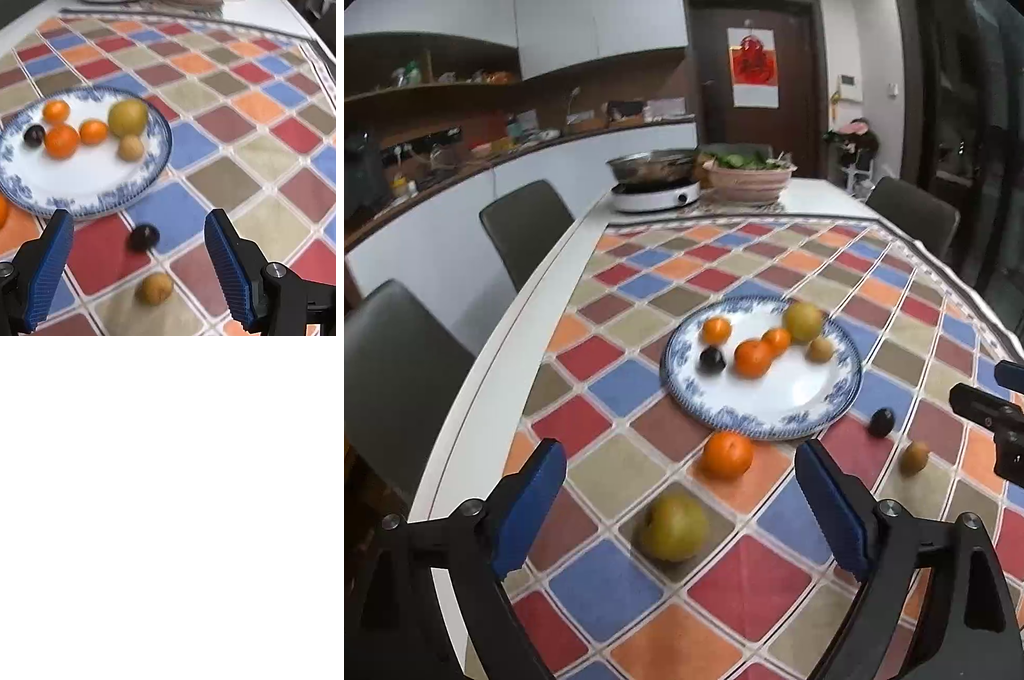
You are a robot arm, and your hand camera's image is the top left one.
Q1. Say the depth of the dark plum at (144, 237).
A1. 23.2 centimeters

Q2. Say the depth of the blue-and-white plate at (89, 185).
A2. 29.3 centimeters

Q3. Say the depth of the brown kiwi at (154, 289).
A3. 19.5 centimeters

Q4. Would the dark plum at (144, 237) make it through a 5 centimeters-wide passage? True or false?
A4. True

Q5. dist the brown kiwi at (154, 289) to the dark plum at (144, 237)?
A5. 4.8 centimeters

